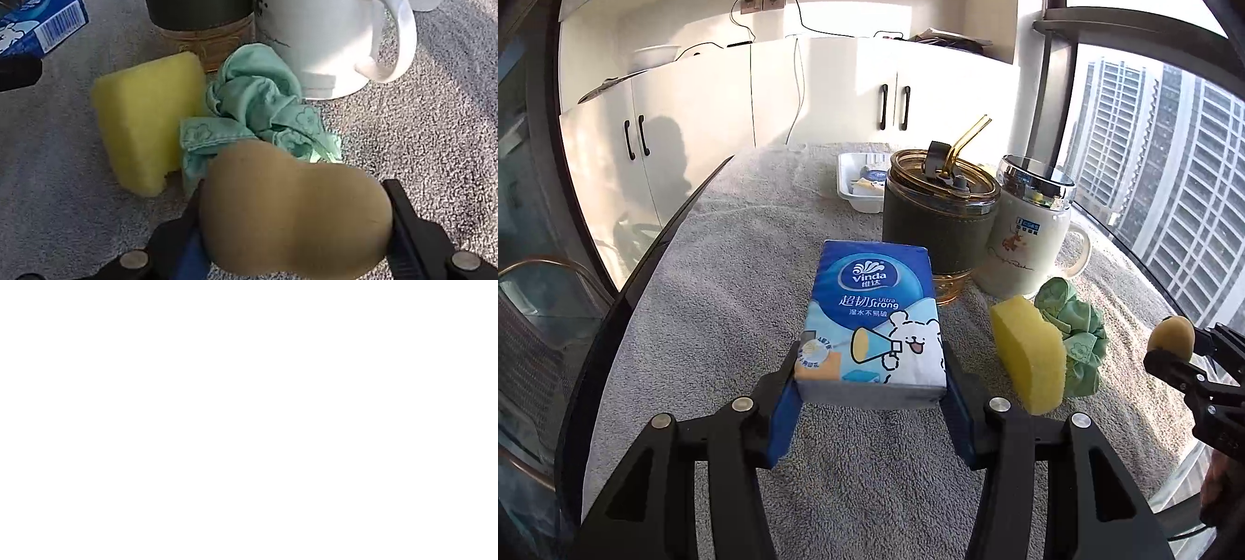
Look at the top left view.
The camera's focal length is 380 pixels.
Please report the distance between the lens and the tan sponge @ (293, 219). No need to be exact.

9 cm

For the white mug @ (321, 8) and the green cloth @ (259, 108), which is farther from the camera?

the white mug

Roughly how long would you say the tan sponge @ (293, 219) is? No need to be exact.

5 cm

